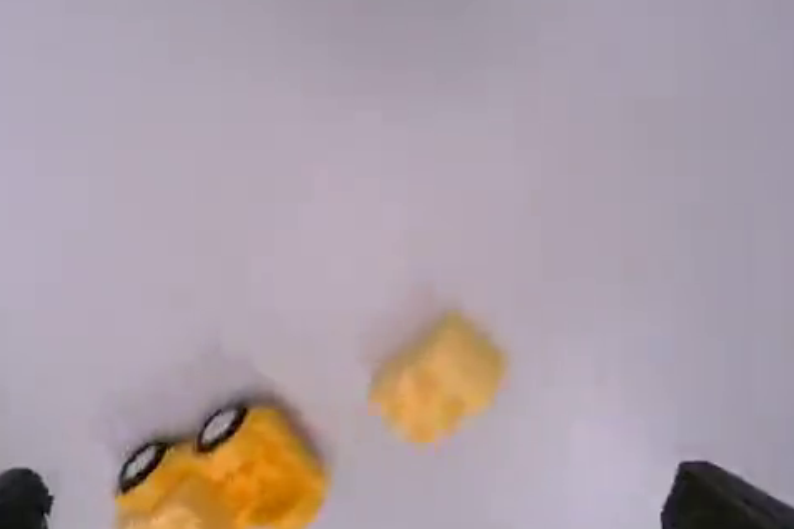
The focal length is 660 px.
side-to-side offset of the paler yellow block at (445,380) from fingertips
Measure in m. Right 0.034 m
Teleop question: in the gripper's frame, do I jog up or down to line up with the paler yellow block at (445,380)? Down
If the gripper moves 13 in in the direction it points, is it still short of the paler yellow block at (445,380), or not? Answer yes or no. No
